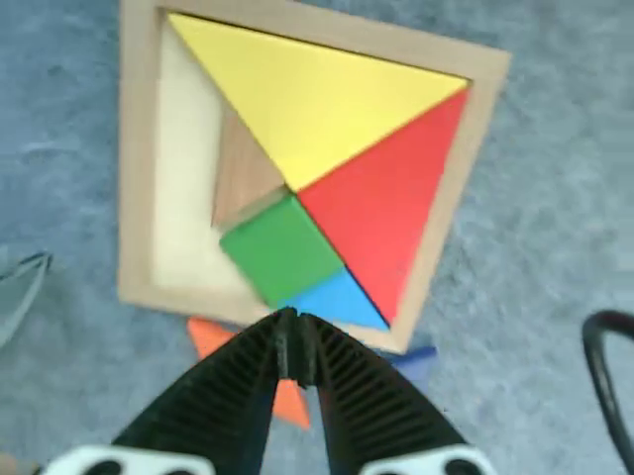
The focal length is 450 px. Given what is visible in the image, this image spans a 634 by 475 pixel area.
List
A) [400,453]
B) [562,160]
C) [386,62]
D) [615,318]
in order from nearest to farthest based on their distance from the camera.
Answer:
[400,453]
[386,62]
[562,160]
[615,318]

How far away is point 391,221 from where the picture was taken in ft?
0.536

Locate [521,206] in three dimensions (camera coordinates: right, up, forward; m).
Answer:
(0.073, 0.012, 0.170)

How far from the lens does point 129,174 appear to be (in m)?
0.159

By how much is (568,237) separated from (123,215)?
6.66 inches

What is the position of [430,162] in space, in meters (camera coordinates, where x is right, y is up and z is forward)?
(0.035, 0.026, 0.154)

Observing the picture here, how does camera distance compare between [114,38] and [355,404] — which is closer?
[355,404]

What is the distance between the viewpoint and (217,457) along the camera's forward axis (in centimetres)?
7.7

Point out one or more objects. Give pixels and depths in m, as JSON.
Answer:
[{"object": "green square", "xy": [281, 248], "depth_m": 0.168}, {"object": "square wooden tray", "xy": [481, 129], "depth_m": 0.149}, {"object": "big yellow triangle", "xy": [306, 100], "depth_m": 0.146}, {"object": "big red triangle", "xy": [386, 203], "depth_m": 0.161}, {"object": "wood-coloured triangle", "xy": [242, 178], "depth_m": 0.160}, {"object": "small blue triangle", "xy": [337, 296], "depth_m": 0.177}]

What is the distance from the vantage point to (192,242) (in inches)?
6.91

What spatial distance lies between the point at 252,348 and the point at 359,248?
0.074 m

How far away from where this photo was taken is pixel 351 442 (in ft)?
0.271

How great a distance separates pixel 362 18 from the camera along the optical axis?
143mm

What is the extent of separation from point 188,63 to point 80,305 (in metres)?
0.114

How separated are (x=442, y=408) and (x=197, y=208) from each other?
145mm

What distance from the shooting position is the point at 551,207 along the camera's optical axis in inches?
6.67

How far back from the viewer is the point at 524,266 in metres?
0.180

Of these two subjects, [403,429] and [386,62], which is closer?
[403,429]
